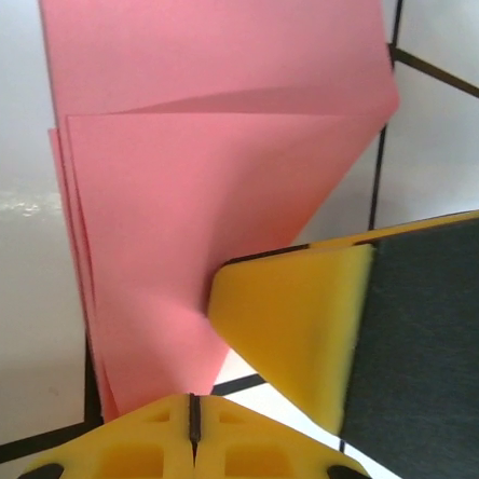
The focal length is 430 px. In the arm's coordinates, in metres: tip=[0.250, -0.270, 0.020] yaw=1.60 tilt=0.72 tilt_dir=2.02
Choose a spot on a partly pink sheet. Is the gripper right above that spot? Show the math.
Partly pink sheet: pixel (214, 118)
Where the gripper would land: (164, 396)
Offset right in the image ≈ 0.014 m
Offset up in the image ≈ 0.066 m
Image right, in the arm's axes = (cos(yaw), sin(yaw)) = (cos(1.60), sin(1.60)) = (-0.029, 1.000)
Image up, in the arm's axes = (-sin(yaw), cos(yaw)) = (-1.000, -0.029)
Move = offset right * image right + offset up * image up = 0.014 * (-0.029, 1.000) + 0.066 * (-1.000, -0.029) = (-0.066, 0.012) m
New position = tip + move = (0.250, -0.270) + (-0.066, 0.012) = (0.184, -0.258) m
Distance to move = sqrt((-0.066)^2 + 0.012^2) = 0.067 m
Lined up (within 0.02 m)? 0.067 >= 0.02, so no
